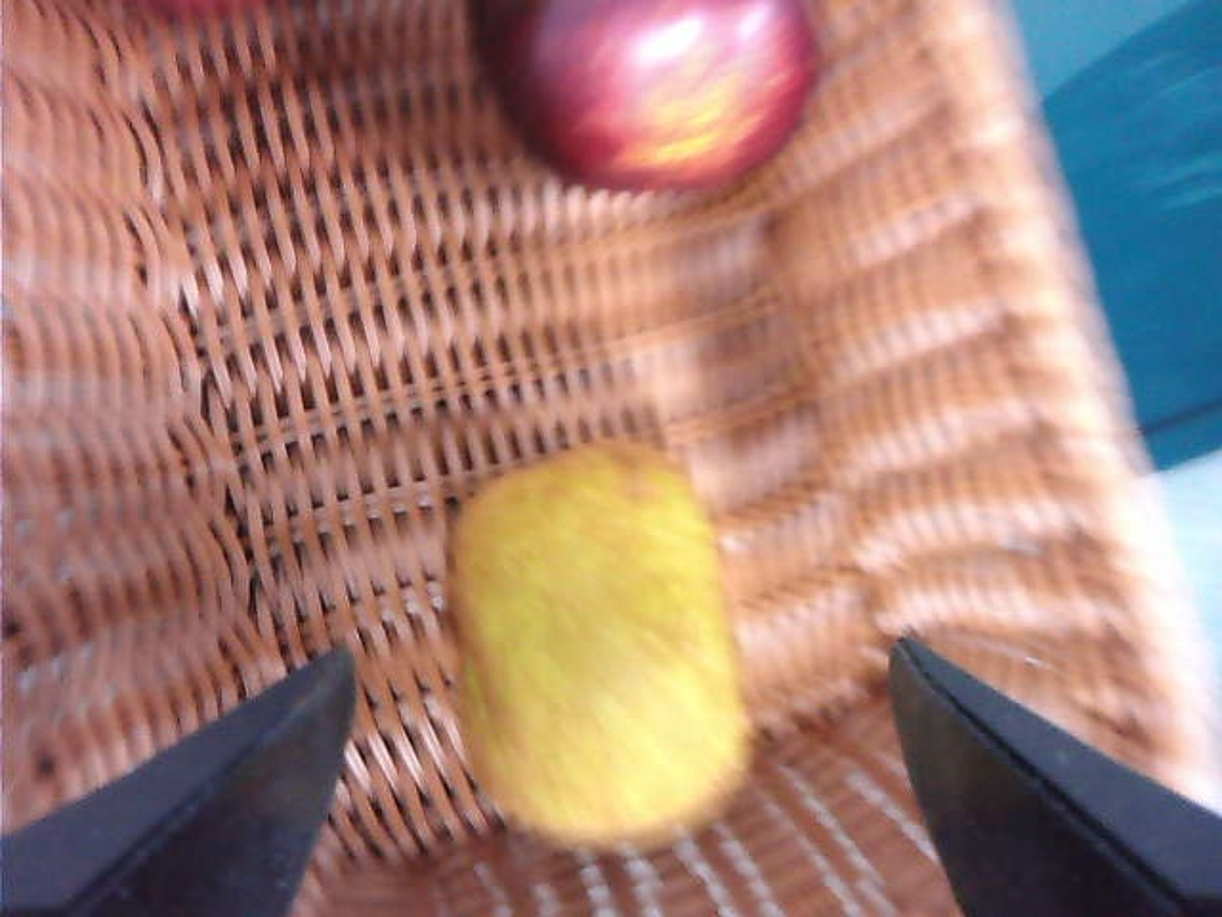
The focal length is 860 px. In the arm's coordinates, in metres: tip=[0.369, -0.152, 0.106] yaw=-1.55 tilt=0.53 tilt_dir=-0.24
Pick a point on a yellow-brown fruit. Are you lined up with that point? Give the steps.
Yellow-brown fruit: pixel (596, 640)
Spot straight below the gripper: (616, 658)
Gap right in the picture ≈ -0.003 m
Gap up in the picture ≈ 0.003 m
Picture right, in the arm's axes = (cos(yaw), sin(yaw)) = (cos(-1.55), sin(-1.55)) = (0.021, -1.000)
Picture up, in the arm's axes = (-sin(yaw), cos(yaw)) = (1.000, 0.021)
Move = gap right · picture right + gap up · picture up = -0.003 · (0.021, -1.000) + 0.003 · (1.000, 0.021) = (0.003, 0.003) m
Goal = tip + move = (0.369, -0.152) + (0.003, 0.003) = (0.372, -0.149) m
Length of the move = √(0.003² + 0.003²) = 0.004 m
Lined up (within 0.02 m)? 0.004 < 0.02, so yes
